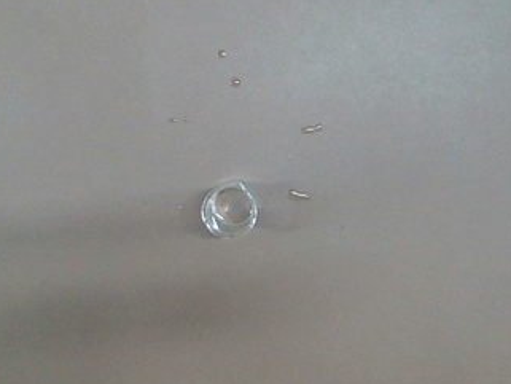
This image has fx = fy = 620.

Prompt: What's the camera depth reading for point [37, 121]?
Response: 62.1 centimeters

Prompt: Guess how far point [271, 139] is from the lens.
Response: 61.4 centimeters

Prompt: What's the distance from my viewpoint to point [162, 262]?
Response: 63.3 centimeters

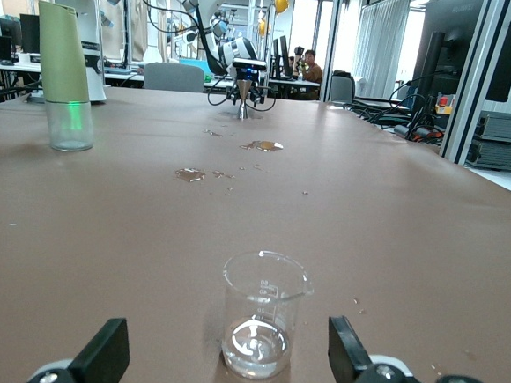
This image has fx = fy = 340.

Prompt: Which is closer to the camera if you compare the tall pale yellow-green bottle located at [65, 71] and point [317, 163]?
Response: the tall pale yellow-green bottle located at [65, 71]

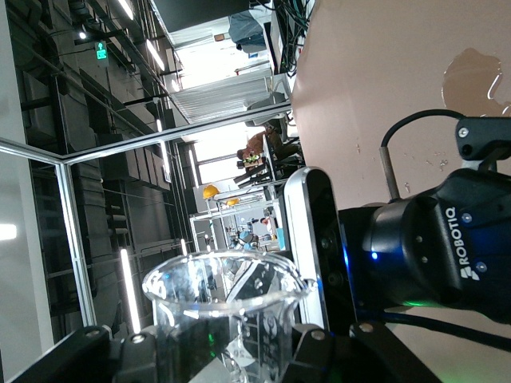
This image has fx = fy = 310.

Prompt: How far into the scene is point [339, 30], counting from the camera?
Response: 69.5 centimeters

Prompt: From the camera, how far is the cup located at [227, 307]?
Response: 10.0 centimeters

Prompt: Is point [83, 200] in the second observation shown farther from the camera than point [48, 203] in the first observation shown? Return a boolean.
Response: false

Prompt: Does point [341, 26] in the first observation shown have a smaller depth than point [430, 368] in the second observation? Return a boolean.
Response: false

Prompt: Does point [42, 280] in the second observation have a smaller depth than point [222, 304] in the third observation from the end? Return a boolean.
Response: true

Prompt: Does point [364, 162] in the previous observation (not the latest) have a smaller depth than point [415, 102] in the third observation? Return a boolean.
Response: false

